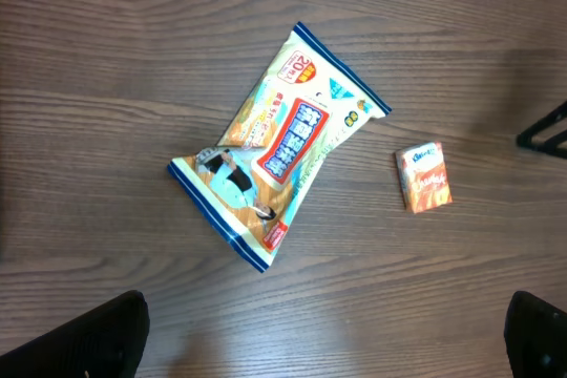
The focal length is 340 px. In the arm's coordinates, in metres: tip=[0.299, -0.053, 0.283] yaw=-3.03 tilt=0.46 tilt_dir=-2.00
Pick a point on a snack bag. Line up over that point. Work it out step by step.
Snack bag: at (246, 179)
Spot straight below the gripper: (256, 208)
Gap right in the image ~ -0.009 m
Gap up in the image ~ 0.029 m
Image right, in the arm's axes = (cos(yaw), sin(yaw)) = (cos(-3.03), sin(-3.03)) = (-0.994, -0.111)
Image up, in the arm's axes = (-sin(yaw), cos(yaw)) = (0.111, -0.994)
Move = gap right * image right + gap up * image up = -0.009 * (-0.994, -0.111) + 0.029 * (0.111, -0.994) = (0.012, -0.028) m
Target = tip + move = (0.299, -0.053) + (0.012, -0.028) = (0.311, -0.081) m
Length of the move = sqrt(0.012**2 + (-0.028)**2) = 0.030 m
Already lined up (within 0.02 m)? 0.030 >= 0.02, so no
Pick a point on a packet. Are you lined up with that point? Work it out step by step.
Packet: at (420, 162)
Spot straight below the gripper: (256, 208)
Gap right in the image ~ 0.197 m
Gap up in the image ~ 0.048 m
Image right, in the arm's axes = (cos(yaw), sin(yaw)) = (cos(-3.03), sin(-3.03)) = (-0.994, -0.111)
Image up, in the arm's axes = (-sin(yaw), cos(yaw)) = (0.111, -0.994)
Move = gap right * image right + gap up * image up = 0.197 * (-0.994, -0.111) + 0.048 * (0.111, -0.994) = (-0.190, -0.070) m
Target = tip + move = (0.299, -0.053) + (-0.190, -0.070) = (0.109, -0.123) m
Length of the move = sqrt((-0.190)**2 + (-0.070)**2) = 0.202 m
Lined up (within 0.02 m)? 0.202 >= 0.02, so no
